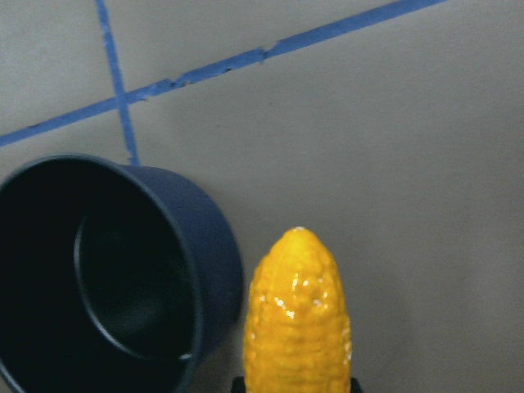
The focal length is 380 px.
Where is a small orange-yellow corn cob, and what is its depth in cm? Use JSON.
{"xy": [299, 316], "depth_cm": 12.1}
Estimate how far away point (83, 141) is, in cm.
33.0
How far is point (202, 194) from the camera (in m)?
0.280
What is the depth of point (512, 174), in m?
0.234
